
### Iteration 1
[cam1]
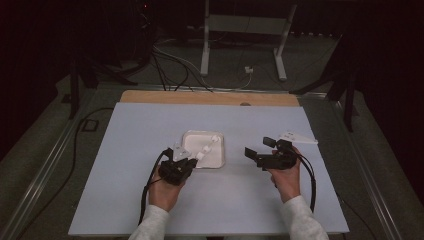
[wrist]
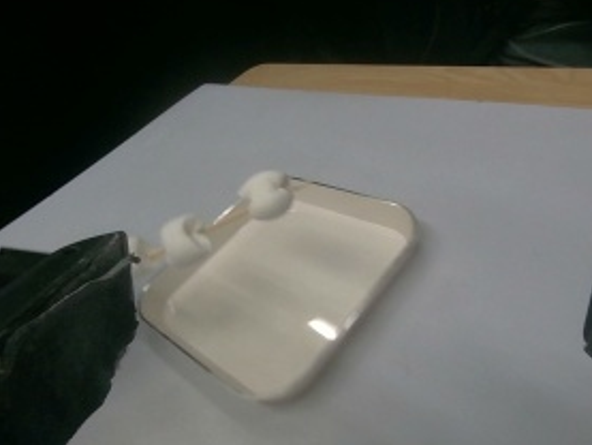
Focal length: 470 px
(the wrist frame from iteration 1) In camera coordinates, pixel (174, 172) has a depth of 479 mm.
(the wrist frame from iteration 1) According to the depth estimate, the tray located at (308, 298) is 284 mm from the camera.

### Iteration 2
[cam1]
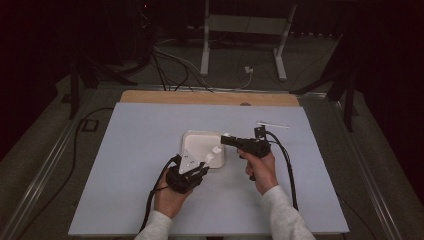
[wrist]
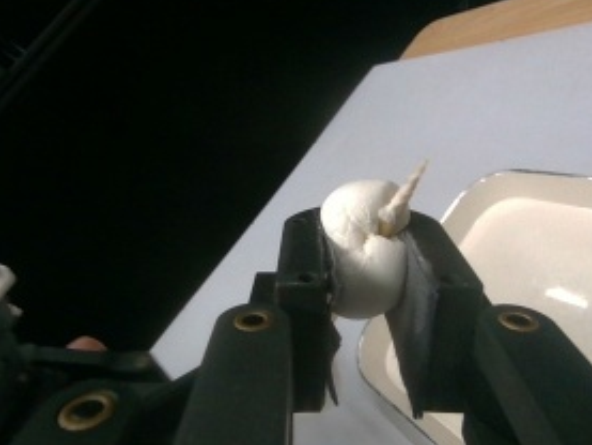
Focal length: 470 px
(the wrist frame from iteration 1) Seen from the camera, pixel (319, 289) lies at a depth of 286 mm.
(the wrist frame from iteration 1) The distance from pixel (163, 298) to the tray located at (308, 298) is 108 mm.
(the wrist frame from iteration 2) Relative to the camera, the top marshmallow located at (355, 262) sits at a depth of 95 mm.
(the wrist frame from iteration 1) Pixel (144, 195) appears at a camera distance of 464 mm.
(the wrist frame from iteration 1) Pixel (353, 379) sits 235 mm from the camera.
